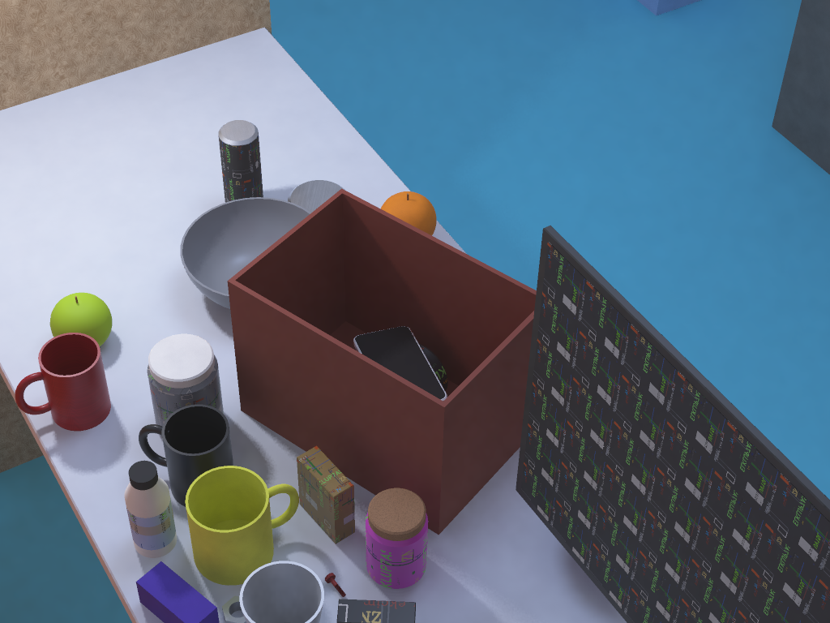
The nearer to the camera, of the jar at pixel <396, 538> and the spot at pixel <802, 259>, is the jar at pixel <396, 538>.
The scene depth at the bolt at pixel <331, 580> is 1.61 m.
Measured from the camera, the bottle at pixel <150, 511> is 1.58 m away.
The distance from the bolt at pixel <331, 580> to the bottle at pixel <150, 511> is 0.21 m.
The actual distance between the jar at pixel <396, 538> and the mug at pixel <190, 437> is close to 0.30 m.
The image puts the mug at pixel <190, 437> at a depth of 1.70 m.
